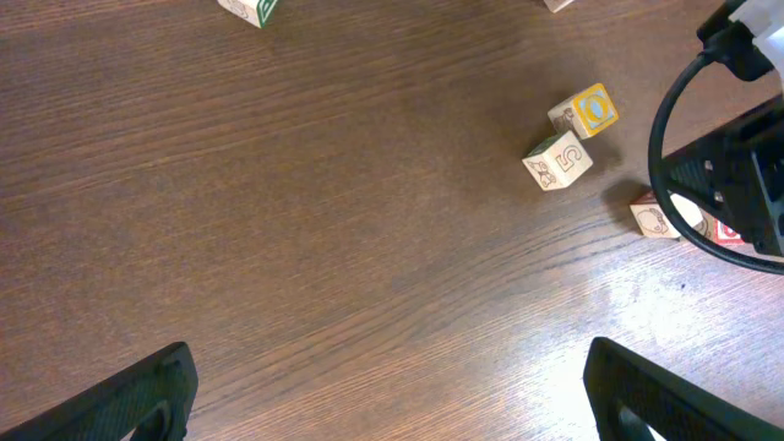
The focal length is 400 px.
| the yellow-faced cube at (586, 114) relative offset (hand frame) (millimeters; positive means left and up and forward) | -140, +15, +221 |
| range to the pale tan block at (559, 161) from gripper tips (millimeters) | 234 |
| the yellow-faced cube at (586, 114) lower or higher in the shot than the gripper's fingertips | higher |
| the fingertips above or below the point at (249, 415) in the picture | above |
